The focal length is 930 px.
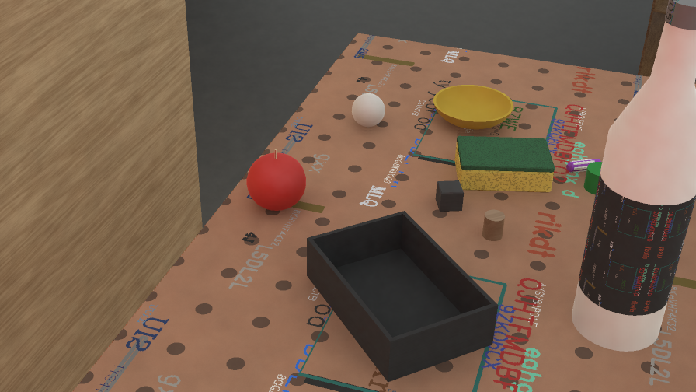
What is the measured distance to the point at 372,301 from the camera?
83.5 cm

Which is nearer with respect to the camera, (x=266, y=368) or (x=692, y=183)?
(x=692, y=183)

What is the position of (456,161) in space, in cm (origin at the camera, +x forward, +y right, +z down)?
(103.2, 12.1, -3.9)

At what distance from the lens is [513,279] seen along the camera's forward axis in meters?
0.871

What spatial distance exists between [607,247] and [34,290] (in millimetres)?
744

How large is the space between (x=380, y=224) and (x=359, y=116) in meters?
0.249

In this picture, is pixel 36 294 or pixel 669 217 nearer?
pixel 669 217

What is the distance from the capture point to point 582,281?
31.16 inches

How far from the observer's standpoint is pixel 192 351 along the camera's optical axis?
2.555 feet

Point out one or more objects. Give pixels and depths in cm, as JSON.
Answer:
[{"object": "tray", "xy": [400, 294], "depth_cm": 84.4}, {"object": "sponge", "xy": [504, 164], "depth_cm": 98.4}, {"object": "ball", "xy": [368, 110], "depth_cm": 108.5}, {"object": "cylinder", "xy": [493, 225], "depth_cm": 91.1}]

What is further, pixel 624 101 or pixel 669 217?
pixel 624 101

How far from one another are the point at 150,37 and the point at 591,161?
2.179 feet

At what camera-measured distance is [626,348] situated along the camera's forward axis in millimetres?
790

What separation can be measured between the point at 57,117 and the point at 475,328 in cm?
63.4

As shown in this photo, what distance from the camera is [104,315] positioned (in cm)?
136.4

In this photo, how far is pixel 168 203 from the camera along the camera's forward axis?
1.500 m

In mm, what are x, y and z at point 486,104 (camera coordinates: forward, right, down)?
(1151, 172, -114)

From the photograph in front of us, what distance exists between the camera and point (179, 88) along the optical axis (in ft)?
4.789
